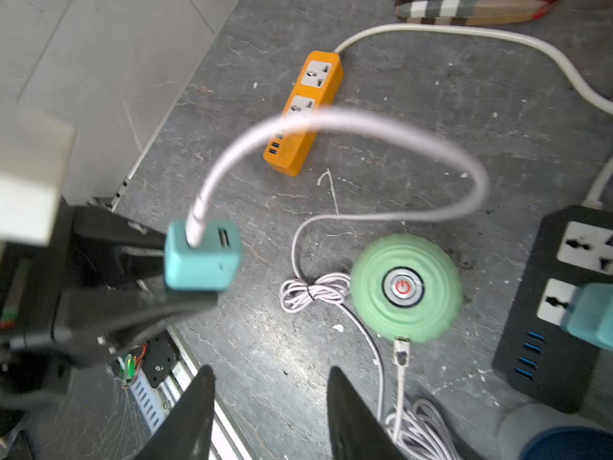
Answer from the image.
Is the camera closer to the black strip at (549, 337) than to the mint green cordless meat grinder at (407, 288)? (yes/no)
no
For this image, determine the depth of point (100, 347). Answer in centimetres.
11.5
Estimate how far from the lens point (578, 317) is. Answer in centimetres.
22.9
